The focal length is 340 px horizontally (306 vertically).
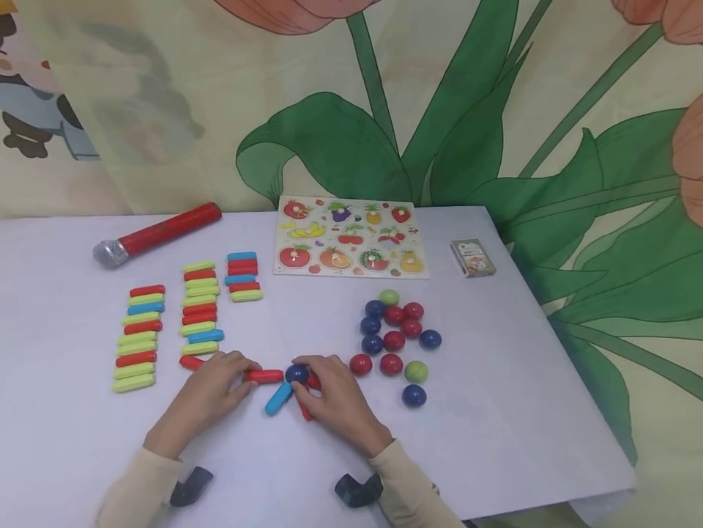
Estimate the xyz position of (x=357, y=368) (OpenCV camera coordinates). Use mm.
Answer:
(9, 173, 518)

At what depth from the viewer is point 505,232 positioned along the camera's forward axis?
2.649 feet

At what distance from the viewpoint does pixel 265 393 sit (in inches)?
19.60

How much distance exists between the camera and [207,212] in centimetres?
65.6

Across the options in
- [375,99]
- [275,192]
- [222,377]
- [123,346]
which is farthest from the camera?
[275,192]

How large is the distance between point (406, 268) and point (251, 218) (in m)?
0.325

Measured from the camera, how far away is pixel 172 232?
2.005ft

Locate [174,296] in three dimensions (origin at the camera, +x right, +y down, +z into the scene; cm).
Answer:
(-29.4, 6.0, 55.1)

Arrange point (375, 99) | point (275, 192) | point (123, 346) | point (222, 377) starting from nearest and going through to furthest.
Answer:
point (222, 377)
point (123, 346)
point (375, 99)
point (275, 192)

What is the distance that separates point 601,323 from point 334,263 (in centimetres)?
45.8

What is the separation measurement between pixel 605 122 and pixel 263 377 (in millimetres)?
689

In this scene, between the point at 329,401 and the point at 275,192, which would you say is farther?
the point at 275,192

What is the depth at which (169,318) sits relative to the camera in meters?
0.529

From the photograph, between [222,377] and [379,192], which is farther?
[379,192]

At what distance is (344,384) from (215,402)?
0.163 m

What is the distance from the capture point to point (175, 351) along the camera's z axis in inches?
19.74

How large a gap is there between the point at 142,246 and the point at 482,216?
701 mm

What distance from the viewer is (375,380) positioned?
0.540 meters

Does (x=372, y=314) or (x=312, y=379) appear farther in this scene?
(x=372, y=314)

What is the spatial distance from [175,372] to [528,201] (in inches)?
29.06

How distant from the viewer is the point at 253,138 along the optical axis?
57.9 centimetres

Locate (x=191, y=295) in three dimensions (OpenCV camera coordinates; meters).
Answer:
(-0.267, 0.058, 0.556)

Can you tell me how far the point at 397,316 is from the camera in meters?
0.589
